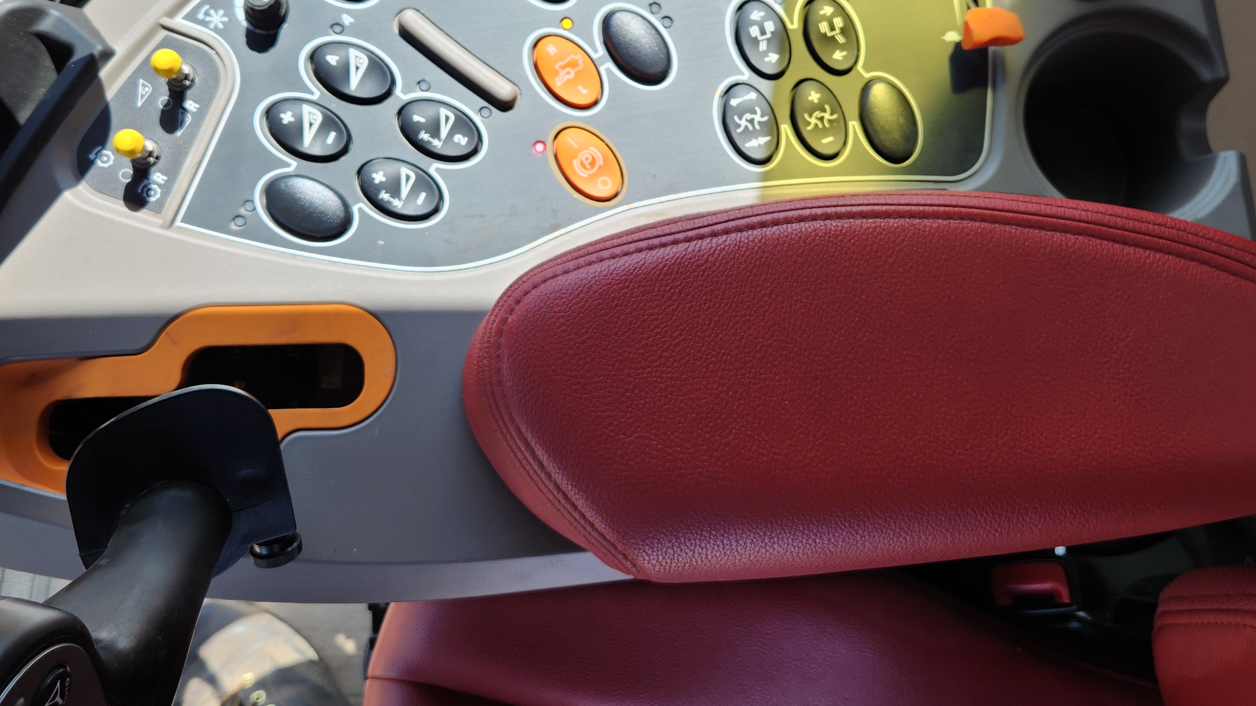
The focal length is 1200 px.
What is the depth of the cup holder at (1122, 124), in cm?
56.8
